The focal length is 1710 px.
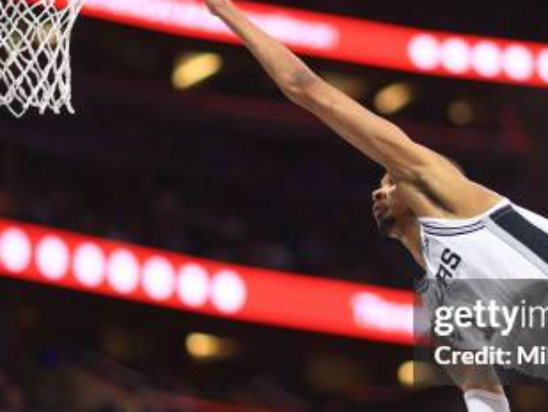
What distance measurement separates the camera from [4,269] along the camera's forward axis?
2236 cm

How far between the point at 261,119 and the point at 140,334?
4209mm

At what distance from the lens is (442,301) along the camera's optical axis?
587 cm

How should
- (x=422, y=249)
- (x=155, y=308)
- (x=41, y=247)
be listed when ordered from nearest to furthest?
(x=422, y=249) → (x=41, y=247) → (x=155, y=308)

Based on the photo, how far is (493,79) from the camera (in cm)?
2597

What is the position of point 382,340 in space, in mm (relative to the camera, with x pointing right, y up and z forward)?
(1664, -2059, 26251)

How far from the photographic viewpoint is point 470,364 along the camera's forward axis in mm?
5876

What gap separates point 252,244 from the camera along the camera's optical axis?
26.4 meters

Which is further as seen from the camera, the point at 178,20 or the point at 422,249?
the point at 178,20

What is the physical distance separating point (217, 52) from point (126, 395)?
22.5 ft

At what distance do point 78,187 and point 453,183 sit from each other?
69.2ft

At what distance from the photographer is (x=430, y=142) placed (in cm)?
2893

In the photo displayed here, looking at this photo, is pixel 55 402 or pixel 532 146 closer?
pixel 55 402

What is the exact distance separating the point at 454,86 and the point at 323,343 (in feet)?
17.3

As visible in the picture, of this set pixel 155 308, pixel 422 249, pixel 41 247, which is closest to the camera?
pixel 422 249

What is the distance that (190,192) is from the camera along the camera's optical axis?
27.6 m

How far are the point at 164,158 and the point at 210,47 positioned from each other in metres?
2.10

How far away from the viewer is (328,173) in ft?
95.8

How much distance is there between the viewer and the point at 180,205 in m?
27.0

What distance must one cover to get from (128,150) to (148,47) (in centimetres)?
191

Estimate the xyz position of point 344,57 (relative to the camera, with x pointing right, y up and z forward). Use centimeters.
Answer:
(108, 226, 2609)

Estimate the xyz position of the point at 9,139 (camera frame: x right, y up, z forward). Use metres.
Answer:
(-4.01, 1.01, 26.03)

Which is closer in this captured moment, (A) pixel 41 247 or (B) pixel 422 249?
(B) pixel 422 249
